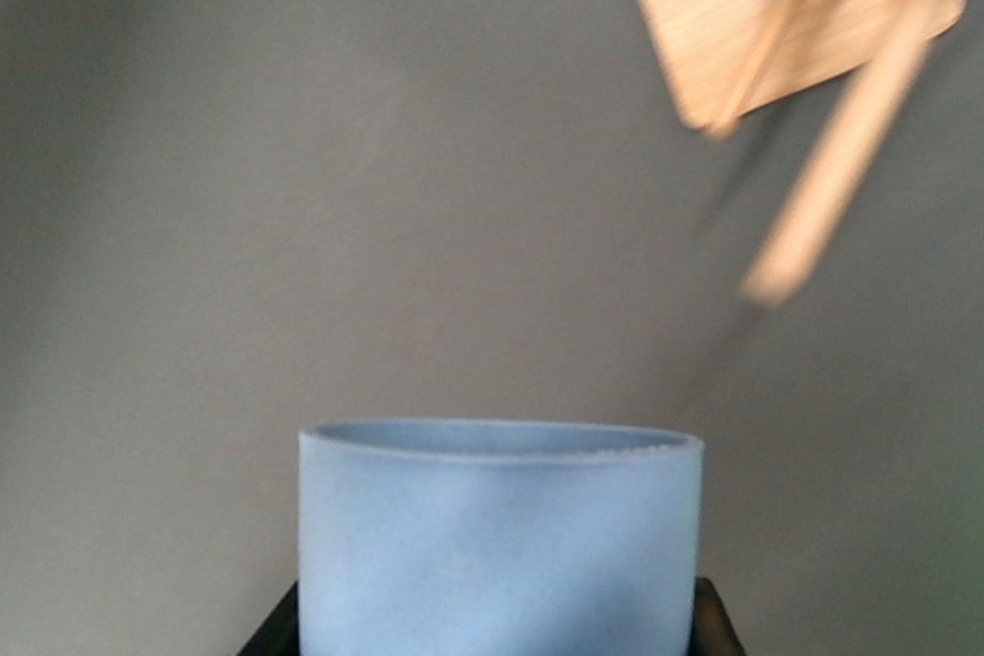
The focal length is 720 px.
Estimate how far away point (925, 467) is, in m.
0.540
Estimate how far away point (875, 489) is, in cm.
55.6
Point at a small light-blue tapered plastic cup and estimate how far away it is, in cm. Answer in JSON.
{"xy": [500, 567], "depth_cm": 12.8}
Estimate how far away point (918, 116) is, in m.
0.434
